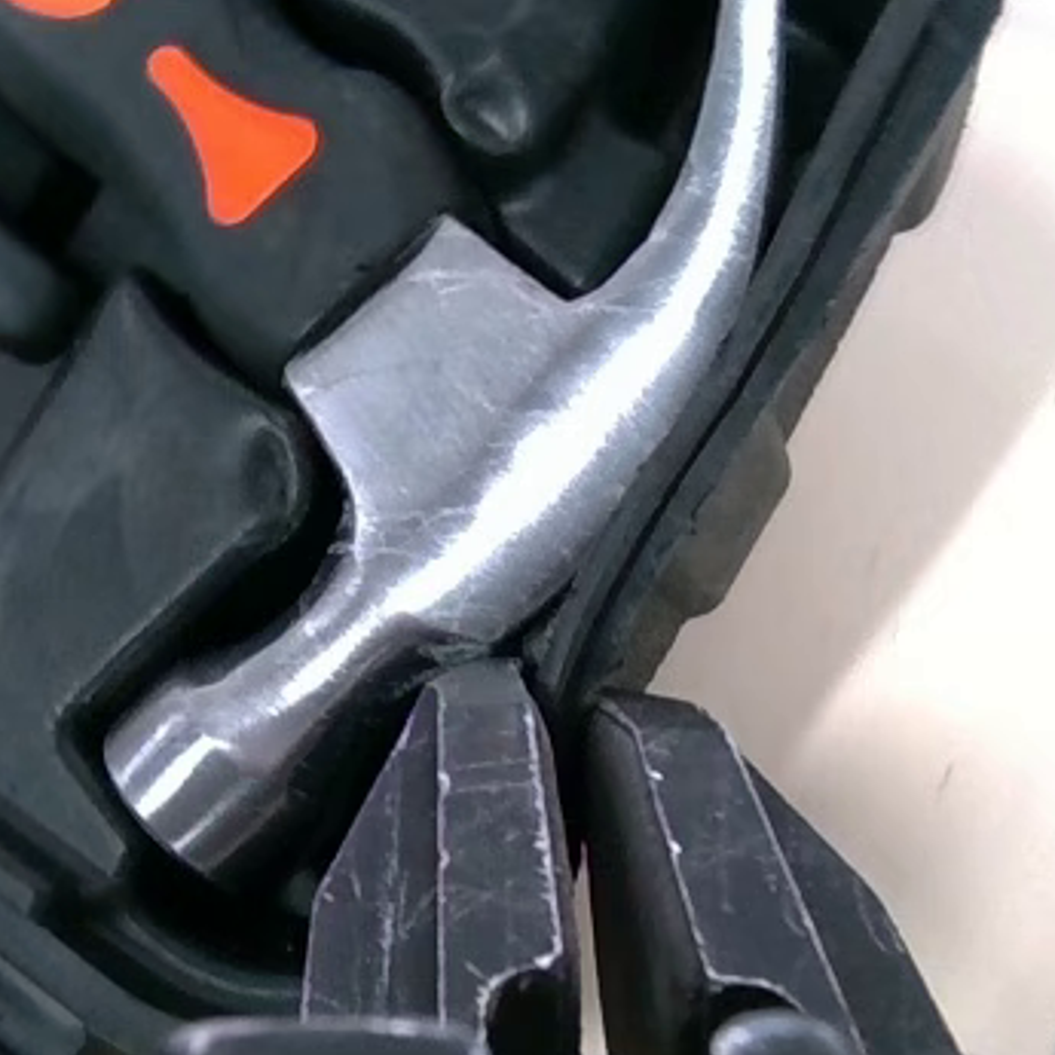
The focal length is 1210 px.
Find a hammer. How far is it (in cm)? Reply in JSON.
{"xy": [515, 435], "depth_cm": 10.6}
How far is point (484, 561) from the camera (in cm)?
10.6
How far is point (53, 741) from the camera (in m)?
0.12
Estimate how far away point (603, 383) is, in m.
0.10
